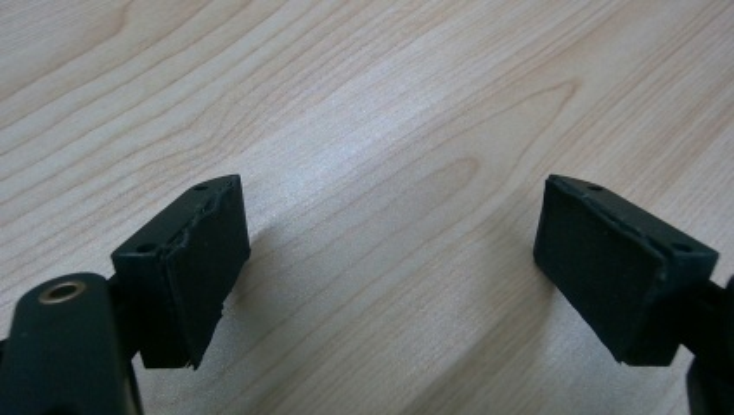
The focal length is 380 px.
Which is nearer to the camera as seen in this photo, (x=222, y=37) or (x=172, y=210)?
(x=172, y=210)

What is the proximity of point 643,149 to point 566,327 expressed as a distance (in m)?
0.064

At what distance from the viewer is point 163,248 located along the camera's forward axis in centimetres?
6.1

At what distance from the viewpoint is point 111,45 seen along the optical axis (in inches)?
5.19

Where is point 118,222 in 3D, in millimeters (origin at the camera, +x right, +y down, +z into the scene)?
(-70, 4, 106)

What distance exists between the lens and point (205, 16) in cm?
13.8

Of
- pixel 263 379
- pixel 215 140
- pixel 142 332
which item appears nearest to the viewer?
pixel 142 332

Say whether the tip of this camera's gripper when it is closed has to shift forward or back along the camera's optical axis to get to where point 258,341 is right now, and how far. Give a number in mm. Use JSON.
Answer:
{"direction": "back", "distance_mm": 18}

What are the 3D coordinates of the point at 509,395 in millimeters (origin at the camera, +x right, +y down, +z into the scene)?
(34, 45, 89)

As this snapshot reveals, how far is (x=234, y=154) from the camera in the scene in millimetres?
115

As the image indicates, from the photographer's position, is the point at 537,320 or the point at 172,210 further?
the point at 537,320

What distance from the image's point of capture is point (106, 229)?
0.344ft

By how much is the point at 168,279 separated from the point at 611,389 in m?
0.101

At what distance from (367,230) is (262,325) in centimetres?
3.7

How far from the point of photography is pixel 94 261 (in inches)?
3.98

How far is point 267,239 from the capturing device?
0.342 feet

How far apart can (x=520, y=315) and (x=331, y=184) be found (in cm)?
6.2

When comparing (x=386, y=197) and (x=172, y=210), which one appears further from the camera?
(x=386, y=197)

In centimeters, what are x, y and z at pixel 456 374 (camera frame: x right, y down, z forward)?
(2.2, 4.0, 9.1)

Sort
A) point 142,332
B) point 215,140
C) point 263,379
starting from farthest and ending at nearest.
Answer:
point 215,140, point 263,379, point 142,332

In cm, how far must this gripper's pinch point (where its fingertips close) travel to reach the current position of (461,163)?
2.4

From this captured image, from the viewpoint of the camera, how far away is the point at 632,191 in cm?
11.1

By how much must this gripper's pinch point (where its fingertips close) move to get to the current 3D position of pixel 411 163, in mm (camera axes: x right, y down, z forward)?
(3, -15, 2)

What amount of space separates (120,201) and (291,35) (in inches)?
3.12

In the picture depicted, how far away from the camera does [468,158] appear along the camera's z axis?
0.376 ft

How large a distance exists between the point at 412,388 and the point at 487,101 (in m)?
0.090

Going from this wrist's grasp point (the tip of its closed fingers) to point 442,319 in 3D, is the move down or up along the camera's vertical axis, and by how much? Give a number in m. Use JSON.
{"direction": "down", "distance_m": 0.027}
